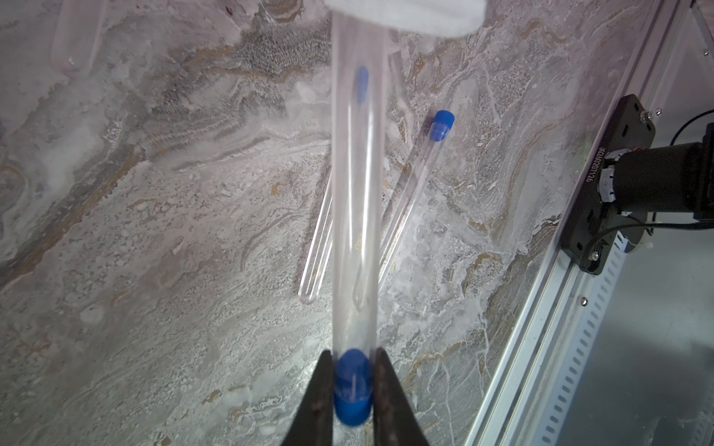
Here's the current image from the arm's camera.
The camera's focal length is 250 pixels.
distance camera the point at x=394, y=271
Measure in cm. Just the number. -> 20.5
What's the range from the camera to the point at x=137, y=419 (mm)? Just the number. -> 149
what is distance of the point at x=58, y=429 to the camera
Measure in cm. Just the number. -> 13.7
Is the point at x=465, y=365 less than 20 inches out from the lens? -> Yes
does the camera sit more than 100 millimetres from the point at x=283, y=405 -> Yes
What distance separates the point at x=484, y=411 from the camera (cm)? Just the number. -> 24.7
